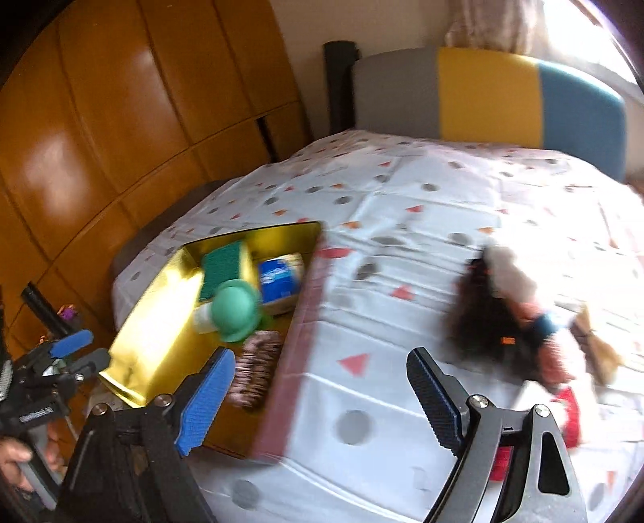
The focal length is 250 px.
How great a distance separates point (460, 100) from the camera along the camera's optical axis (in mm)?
572

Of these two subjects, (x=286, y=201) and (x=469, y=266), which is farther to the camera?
(x=286, y=201)

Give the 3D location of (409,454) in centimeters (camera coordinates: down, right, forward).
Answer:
(13.8, 7.1, 15.2)

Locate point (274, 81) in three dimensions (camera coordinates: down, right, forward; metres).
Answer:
(-1.103, -0.255, 1.021)

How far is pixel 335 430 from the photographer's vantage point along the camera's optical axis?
0.18m

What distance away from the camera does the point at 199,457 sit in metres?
0.18

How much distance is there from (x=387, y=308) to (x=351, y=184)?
0.33 metres

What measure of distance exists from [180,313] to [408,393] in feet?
1.09

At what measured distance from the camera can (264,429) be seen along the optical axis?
0.14 metres

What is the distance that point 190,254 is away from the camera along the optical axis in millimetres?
403

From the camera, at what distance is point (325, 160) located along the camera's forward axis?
60.0 cm

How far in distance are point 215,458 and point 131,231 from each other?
952mm

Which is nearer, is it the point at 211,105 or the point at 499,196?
the point at 499,196

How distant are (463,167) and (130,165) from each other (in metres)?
1.10

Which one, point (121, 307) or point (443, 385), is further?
point (121, 307)

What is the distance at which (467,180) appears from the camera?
0.42 metres

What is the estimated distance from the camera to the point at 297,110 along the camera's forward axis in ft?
3.99
